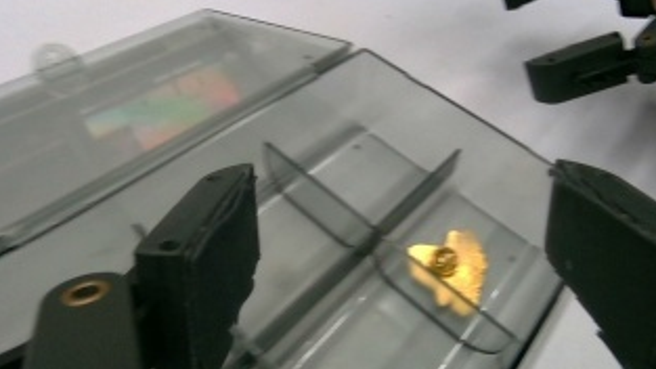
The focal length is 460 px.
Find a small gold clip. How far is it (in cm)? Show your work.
Location: (453, 261)
Endpoints: (441, 246), (467, 312)
Size in pixels = sqrt((467 - 441)^2 + (312 - 246)^2) = 71 px
True size: about 2.9 cm
Distance = focal length * true size / size in pixels = 460 * 2.9 / 71 = 18.8 cm
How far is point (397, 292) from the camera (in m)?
0.178
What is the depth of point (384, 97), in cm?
21.6
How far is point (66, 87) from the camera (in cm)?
22.8
